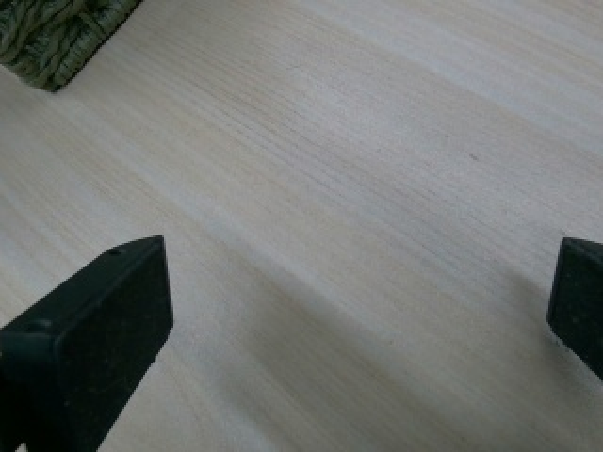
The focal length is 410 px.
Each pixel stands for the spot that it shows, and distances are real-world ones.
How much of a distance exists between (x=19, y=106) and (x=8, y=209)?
0.042m

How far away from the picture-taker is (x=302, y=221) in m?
0.124

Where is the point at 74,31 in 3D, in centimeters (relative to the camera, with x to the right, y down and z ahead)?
(-8.1, -7.0, 15.0)

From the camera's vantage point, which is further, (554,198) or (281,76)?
(281,76)

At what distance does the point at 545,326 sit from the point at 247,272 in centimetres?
8.3

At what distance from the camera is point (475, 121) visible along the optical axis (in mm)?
119

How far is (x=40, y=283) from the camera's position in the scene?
0.459 ft

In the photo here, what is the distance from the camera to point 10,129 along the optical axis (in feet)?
0.527

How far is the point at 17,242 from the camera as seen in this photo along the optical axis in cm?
14.6

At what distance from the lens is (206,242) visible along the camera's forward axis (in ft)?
0.425

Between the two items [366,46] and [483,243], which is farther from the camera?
[366,46]

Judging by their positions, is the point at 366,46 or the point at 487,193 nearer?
the point at 487,193

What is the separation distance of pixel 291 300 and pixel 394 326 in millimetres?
30

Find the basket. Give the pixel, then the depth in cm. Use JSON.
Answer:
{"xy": [48, 38], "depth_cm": 14.6}

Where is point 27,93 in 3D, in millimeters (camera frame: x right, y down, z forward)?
(-106, -52, 164)

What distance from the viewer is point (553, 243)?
0.106 meters

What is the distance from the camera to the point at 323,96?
0.133 meters

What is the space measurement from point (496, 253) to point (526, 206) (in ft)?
0.052
